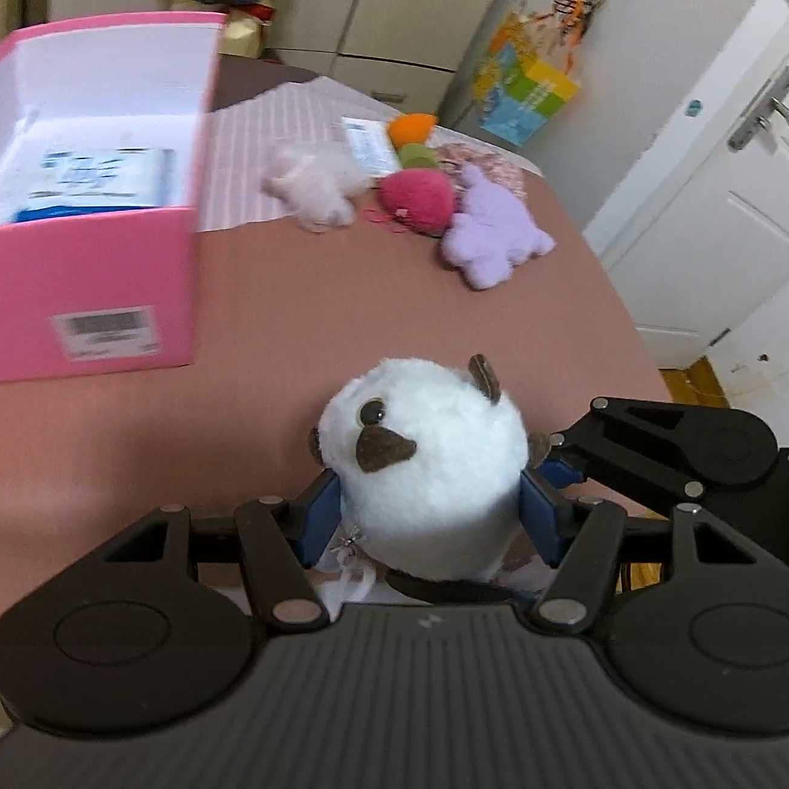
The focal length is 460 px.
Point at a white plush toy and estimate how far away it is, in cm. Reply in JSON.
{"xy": [426, 448], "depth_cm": 13.7}
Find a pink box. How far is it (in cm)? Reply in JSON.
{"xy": [116, 81], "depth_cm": 26.4}
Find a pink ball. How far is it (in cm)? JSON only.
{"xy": [420, 195], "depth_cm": 33.6}
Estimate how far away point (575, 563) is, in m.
0.07
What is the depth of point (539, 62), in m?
0.65
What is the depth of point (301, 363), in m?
0.25
